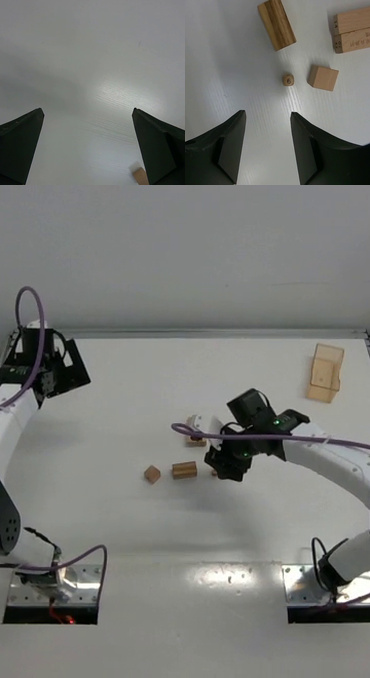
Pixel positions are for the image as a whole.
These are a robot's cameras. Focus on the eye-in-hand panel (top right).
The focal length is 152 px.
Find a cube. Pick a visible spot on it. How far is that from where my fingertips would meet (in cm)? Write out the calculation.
Where the fingertips would meet: pixel (266, 116), depth ≈ 14.9 cm
Cube: pixel (323, 77), depth ≈ 20.7 cm
Ahead = object depth − fingertip depth = 20.7 − 14.9 = 5.8 cm
Right of the fingertips ≈ 7.7 cm
Down from the fingertips ≈ -4.4 cm
Distance = √(ahead² + right² + down²) = √(5.8² + 7.7² + (-4.4)²) = 10.6 cm
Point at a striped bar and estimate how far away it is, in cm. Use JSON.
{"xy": [276, 23], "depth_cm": 19.0}
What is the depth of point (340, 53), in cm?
20.7
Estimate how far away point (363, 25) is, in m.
0.192
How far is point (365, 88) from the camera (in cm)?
24.0
